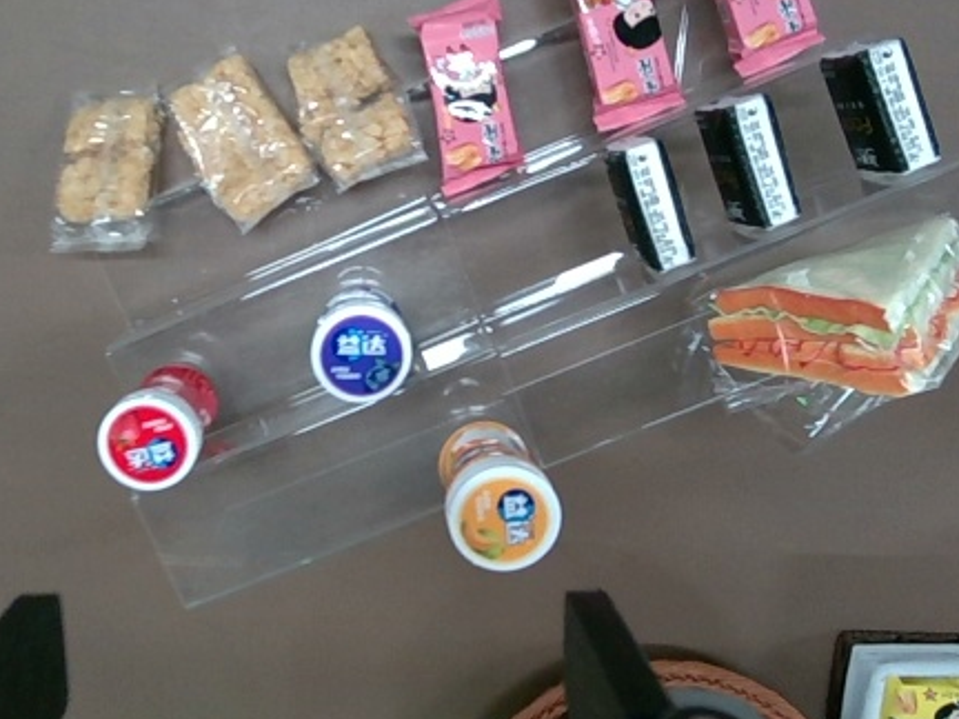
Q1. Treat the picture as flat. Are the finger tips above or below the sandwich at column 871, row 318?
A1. Below.

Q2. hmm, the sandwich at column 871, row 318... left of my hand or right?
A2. Right.

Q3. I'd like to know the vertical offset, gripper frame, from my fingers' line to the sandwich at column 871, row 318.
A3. Up by 0.7 in.

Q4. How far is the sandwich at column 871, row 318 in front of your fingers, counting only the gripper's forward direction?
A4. About 9.3 in.

